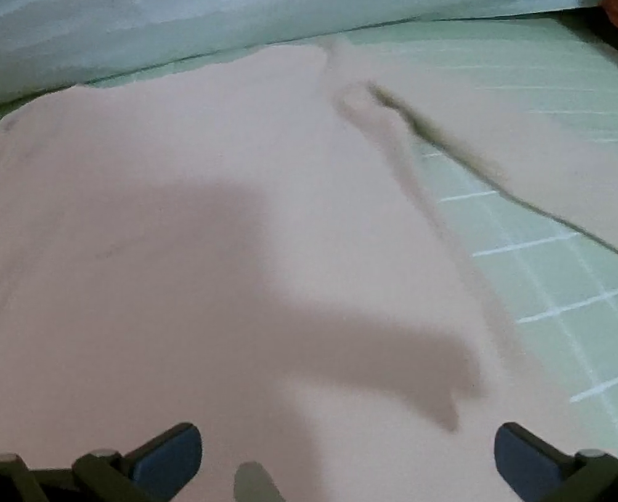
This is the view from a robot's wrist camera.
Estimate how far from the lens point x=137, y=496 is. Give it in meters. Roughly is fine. 0.07 meters
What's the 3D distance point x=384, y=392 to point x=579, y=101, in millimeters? 356 millimeters
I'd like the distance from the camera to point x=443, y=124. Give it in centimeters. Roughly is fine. 30 centimeters
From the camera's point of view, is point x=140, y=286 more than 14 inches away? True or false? false
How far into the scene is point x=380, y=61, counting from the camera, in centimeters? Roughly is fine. 41 centimeters
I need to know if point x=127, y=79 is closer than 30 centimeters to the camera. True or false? false
